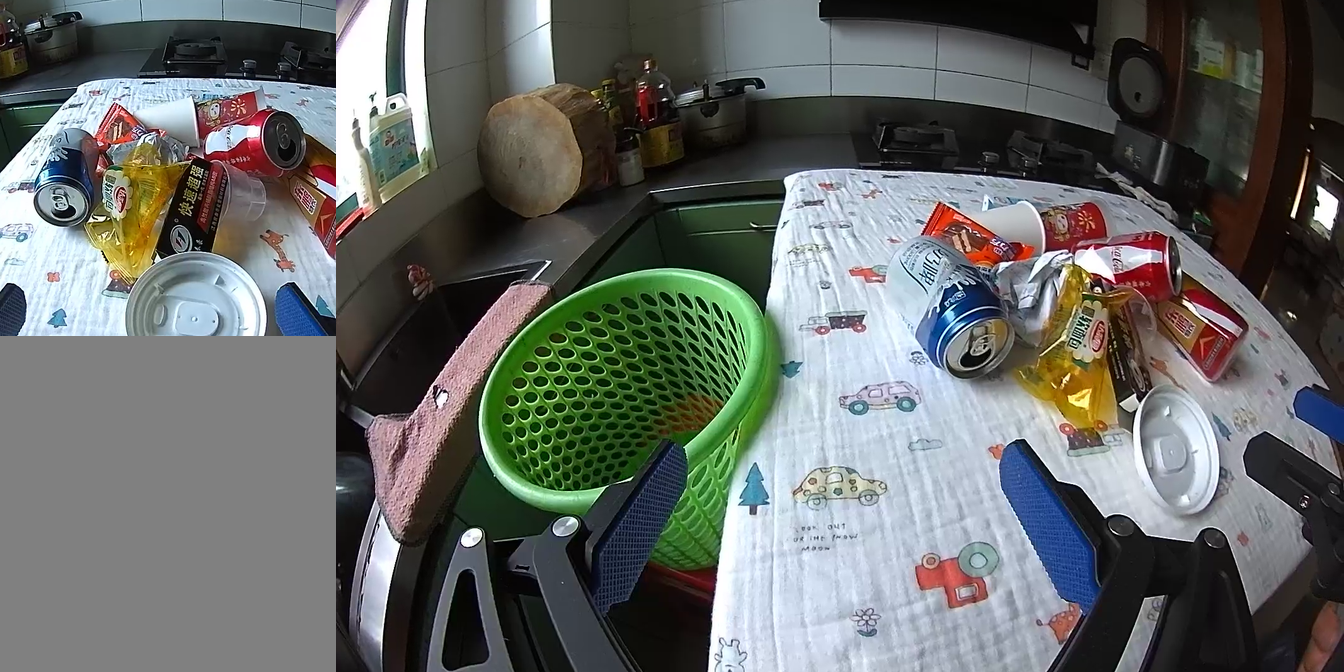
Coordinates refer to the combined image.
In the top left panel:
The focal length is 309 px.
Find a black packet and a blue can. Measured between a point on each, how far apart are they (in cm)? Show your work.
Black packet: at (194, 209), depth: about 25.2 cm
Blue can: at (65, 184), depth: about 27.7 cm
Gap across the image: about 11.6 cm
Depth gap = 27.7 - 25.2 = 2.5 cm
Total distance = sqrt(gap across the image^2 + depth gap^2) = sqrt(11.6^2 + 2.5^2) = 11.9 cm
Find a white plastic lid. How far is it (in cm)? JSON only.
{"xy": [196, 317], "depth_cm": 20.2}
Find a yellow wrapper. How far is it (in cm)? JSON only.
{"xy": [134, 209], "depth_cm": 24.0}
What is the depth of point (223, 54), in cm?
86.5
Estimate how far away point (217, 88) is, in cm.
64.0
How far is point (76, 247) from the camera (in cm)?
28.7
